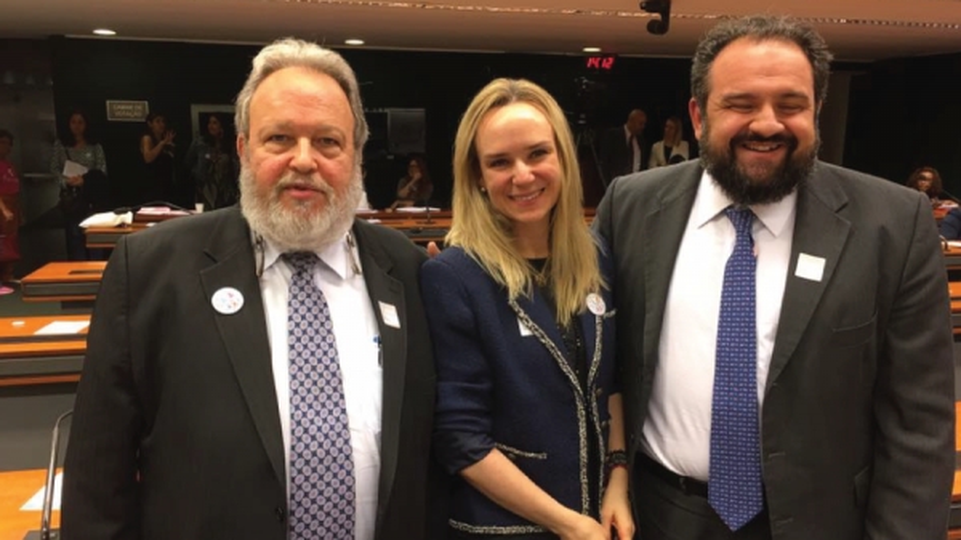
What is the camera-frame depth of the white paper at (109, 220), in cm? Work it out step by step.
Opposite edges: (80, 223), (132, 221)
Real size across the view ~ 37.9 cm
Size in pixels = sqrt((132 - 80)**2 + (223 - 221)**2) = 52 px
Focal length ~ 730 px
Distance = focal length * real size / size in pixels = 730 * 37.9 / 52 = 532.1 cm
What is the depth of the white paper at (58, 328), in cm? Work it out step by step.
Opposite edges: (39, 328), (87, 327)
Real size across the view ~ 22.4 cm
Size in pixels = sqrt((87 - 39)**2 + (328 - 327)**2) = 48 px
Distance = focal length * real size / size in pixels = 730 * 22.4 / 48 = 340.7 cm
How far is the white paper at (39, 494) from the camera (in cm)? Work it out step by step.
Opposite edges: (20, 510), (63, 475)
Real size across the view ~ 13.9 cm
Size in pixels = sqrt((63 - 20)**2 + (510 - 475)**2) = 55 px
Distance = focal length * real size / size in pixels = 730 * 13.9 / 55 = 184.5 cm
